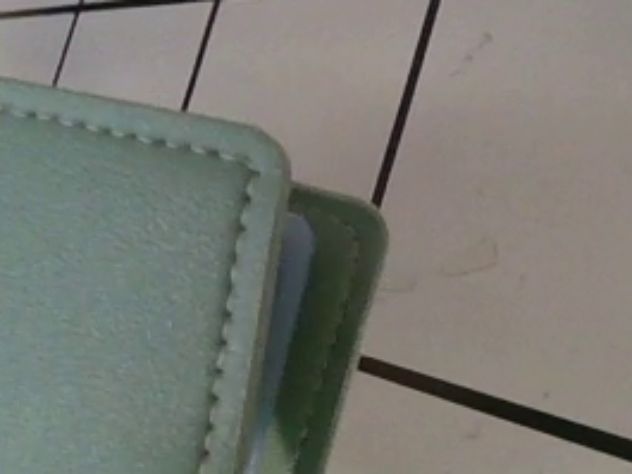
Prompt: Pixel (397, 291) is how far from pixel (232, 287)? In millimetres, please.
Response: 135 mm

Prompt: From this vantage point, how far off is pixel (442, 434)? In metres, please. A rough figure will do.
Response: 0.20 m

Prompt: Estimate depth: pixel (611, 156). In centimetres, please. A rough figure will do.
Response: 19 cm

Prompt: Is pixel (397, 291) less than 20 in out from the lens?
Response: yep

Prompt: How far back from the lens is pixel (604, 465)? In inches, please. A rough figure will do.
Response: 7 in

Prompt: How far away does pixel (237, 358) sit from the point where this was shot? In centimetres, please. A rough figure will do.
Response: 9 cm

